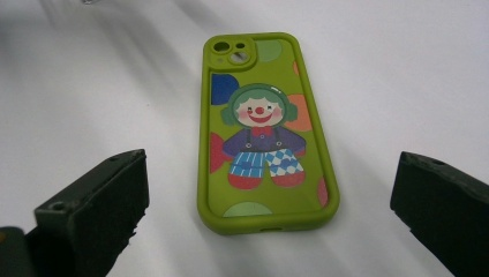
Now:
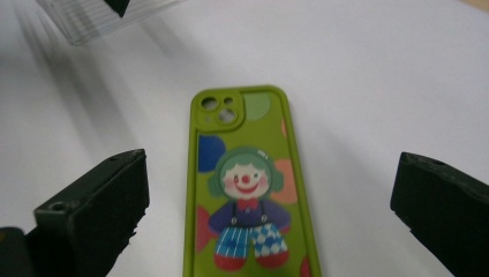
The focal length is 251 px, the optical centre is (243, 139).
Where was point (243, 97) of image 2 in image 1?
[255, 43]
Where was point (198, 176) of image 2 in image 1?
[212, 107]
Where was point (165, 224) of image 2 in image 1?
[177, 154]
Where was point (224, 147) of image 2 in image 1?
[237, 83]
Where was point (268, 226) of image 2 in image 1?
[283, 150]
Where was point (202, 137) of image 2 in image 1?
[215, 75]
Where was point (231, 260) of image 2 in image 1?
[246, 179]
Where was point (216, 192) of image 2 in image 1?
[229, 121]
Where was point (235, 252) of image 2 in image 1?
[250, 172]
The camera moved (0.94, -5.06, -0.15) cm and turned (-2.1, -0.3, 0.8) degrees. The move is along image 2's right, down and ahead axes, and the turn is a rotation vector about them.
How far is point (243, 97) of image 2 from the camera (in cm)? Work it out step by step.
In image 1: (255, 43)
Lens distortion: small
Corrected for the turn = (255, 43) rotated by (2.1, 0.3, -0.8) degrees = (255, 32)
Parallax in y = 32 - 97 = -65 px
Pixels from centre = 32 - 139 = -107 px
Depth = (focal length * move down - pixels from centre * move ahead) / parallax = (251 * (-5.06) - (-107) * (-0.15)) / (-65) = (-1270.06 - 16.05) / (-65) = -1286.11 / (-65) = 19.8 cm
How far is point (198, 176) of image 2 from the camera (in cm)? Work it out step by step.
In image 1: (212, 107)
Lens distortion: small
Corrected for the turn = (212, 107) rotated by (2.1, 0.3, -0.8) degrees = (213, 98)
Parallax in y = 98 - 176 = -78 px
Pixels from centre = 98 - 139 = -41 px
Depth = (focal length * move down - pixels from centre * move ahead) / parallax = (251 * (-5.06) - (-41) * (-0.15)) / (-78) = (-1270.06 - 6.15) / (-78) = -1276.21 / (-78) = 16.4 cm
